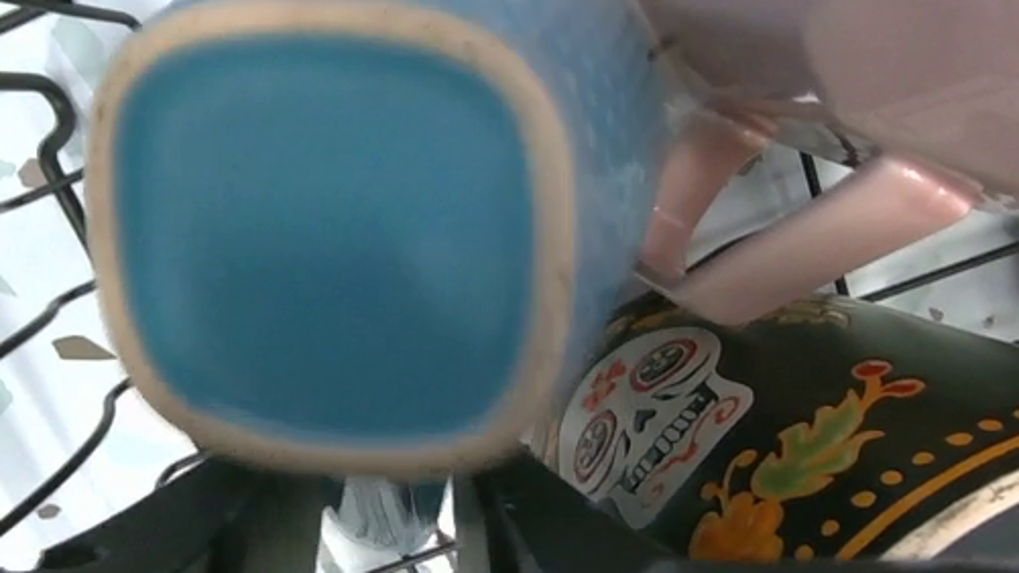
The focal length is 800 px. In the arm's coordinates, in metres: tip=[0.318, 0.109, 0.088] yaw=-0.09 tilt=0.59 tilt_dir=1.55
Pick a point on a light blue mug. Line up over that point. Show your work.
Light blue mug: at (375, 151)
Going straight down, the gripper lands at: (409, 295)
Gap right in the picture ≈ 0.004 m
Gap up in the picture ≈ 0.054 m
Picture right, in the arm's axes = (cos(yaw), sin(yaw)) = (cos(-0.09), sin(-0.09)) = (0.996, -0.090)
Picture up, in the arm's axes = (-sin(yaw), cos(yaw)) = (0.090, 0.996)
Move = gap right × picture right + gap up × picture up = 0.004 × (0.996, -0.090) + 0.054 × (0.090, 0.996) = (0.009, 0.053) m
New position = tip + move = (0.318, 0.109) + (0.009, 0.053) = (0.327, 0.162) m
Distance to move = √(0.009² + 0.053²) = 0.054 m
Lined up before the move (within 0.02 m)? 0.054 ≥ 0.02, so no
